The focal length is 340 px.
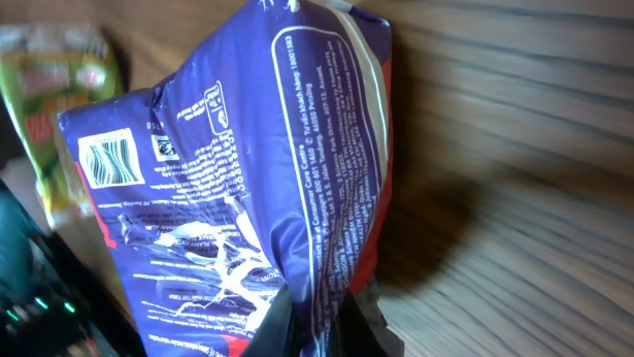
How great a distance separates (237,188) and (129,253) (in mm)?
62

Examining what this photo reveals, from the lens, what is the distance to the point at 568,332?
0.336 feet

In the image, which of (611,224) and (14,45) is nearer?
(611,224)

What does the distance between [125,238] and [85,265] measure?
41.8 centimetres

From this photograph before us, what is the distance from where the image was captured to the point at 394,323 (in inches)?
5.68

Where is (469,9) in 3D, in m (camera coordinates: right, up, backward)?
(0.042, 0.046, -0.091)

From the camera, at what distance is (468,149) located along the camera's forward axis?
10.3 centimetres

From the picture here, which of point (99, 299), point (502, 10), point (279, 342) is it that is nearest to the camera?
point (279, 342)

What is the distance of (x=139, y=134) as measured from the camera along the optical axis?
0.356 ft

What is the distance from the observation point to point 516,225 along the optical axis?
0.102m

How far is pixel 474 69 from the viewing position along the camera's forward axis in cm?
9.5

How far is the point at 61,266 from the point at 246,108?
520mm

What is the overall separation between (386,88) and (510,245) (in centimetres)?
6.4

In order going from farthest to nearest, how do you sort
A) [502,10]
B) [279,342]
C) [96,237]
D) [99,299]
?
[99,299], [96,237], [502,10], [279,342]

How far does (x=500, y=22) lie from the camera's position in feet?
0.288

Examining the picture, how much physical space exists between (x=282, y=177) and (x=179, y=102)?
0.047m

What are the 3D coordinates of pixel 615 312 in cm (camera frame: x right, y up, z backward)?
(8.3, -3.7, -9.3)

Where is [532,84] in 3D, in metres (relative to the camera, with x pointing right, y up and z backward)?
(0.057, 0.025, -0.088)

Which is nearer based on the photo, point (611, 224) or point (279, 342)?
point (279, 342)

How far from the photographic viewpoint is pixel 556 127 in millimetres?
88

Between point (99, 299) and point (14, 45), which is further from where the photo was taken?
point (99, 299)

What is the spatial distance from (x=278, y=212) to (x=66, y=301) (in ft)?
1.575

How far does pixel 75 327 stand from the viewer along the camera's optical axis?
1.356 feet
